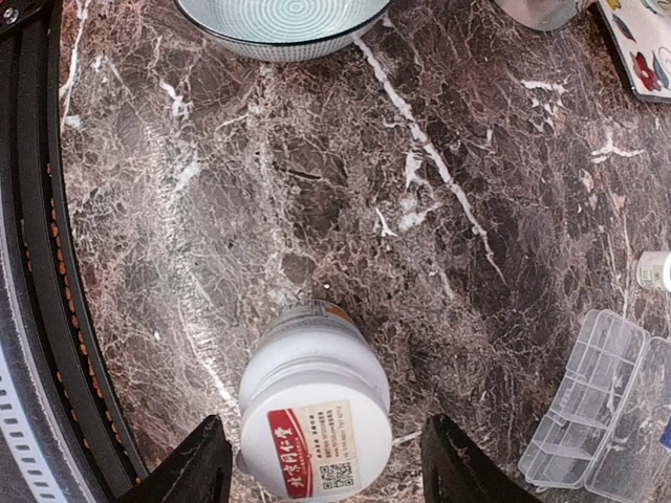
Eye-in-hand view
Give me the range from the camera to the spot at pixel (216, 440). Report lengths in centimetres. Approx. 8 cm
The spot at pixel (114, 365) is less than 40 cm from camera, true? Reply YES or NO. YES
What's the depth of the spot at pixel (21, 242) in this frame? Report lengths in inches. Approx. 7 in
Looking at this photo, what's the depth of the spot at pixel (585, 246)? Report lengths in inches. Approx. 8 in
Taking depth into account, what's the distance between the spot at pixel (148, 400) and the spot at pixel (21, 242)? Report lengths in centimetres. Approx. 13 cm
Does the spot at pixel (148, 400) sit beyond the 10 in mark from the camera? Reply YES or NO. NO
